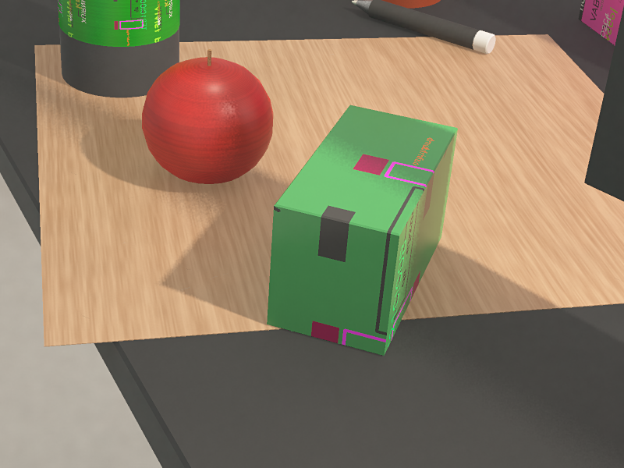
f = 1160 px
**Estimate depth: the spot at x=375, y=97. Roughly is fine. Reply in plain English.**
The picture puts the spot at x=375, y=97 at a depth of 87 cm.

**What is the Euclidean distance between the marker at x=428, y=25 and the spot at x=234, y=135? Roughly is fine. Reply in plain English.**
The distance separating the marker at x=428, y=25 and the spot at x=234, y=135 is roughly 32 cm.

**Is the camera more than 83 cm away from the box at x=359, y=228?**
no

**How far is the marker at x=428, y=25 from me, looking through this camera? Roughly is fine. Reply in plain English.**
The marker at x=428, y=25 appears at a camera distance of 97 cm.

